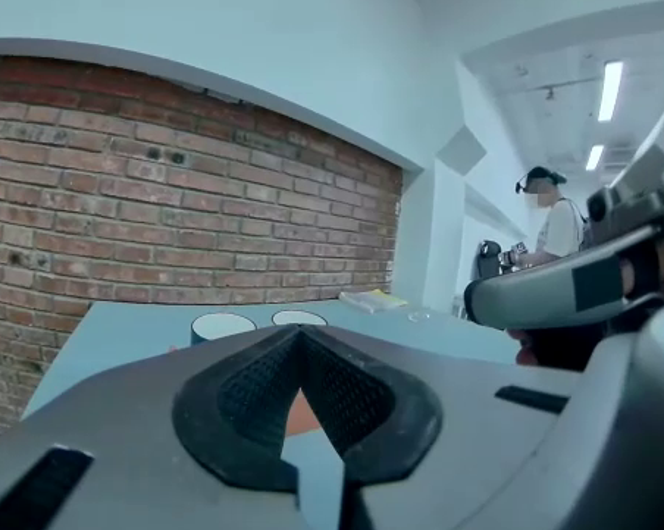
Prompt: Depth to the spot at column 494, row 165, please. Answer in meters. Roughly is fine.
Response: 1.84 m

Prompt: Which of the brick wall at pixel column 112, row 198 or the spot at column 341, row 40 is the shorter distance from the camera?
Response: the brick wall at pixel column 112, row 198

Prompt: i need the depth for the spot at column 441, row 273
Answer in meters. Roughly is fine.
Response: 1.15 m

Prompt: What's the distance to the spot at column 309, row 97 from the camera position in meters? Roughly is fine.
Response: 0.56 m

